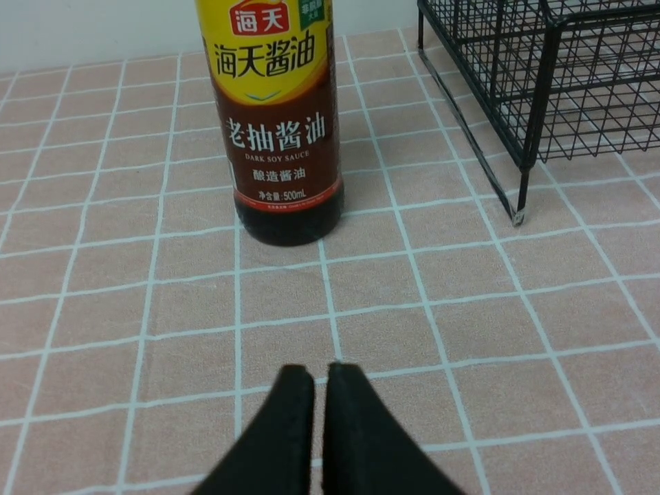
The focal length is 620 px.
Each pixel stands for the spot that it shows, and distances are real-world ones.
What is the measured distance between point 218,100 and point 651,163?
275 mm

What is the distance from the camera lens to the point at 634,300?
0.320 m

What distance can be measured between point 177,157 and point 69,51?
206mm

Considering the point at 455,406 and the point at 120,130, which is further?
the point at 120,130

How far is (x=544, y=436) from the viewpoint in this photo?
26.6cm

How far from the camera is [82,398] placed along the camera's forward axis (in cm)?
29.1

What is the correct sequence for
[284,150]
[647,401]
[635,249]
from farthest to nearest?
[635,249], [284,150], [647,401]

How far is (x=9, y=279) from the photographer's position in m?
0.355

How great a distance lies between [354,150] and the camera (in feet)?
1.423

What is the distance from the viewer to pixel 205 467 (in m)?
0.262

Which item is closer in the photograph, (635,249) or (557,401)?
(557,401)

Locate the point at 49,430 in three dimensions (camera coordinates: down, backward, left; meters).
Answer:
(0.083, -0.279, 0.128)

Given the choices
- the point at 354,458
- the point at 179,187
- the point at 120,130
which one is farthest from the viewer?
the point at 120,130

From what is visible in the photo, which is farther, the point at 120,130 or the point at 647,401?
the point at 120,130

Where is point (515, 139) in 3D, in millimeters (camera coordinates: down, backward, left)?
(-60, -353, -104)

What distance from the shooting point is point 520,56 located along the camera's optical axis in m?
0.491

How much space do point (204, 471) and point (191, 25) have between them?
1.375 ft

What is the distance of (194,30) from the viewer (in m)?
0.556

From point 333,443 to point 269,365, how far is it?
203mm

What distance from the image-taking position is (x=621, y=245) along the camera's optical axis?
35.0 centimetres

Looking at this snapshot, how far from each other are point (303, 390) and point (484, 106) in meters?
0.323

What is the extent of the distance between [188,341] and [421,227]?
150 millimetres

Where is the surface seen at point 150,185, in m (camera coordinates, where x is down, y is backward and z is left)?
(-0.042, -0.417, 0.122)
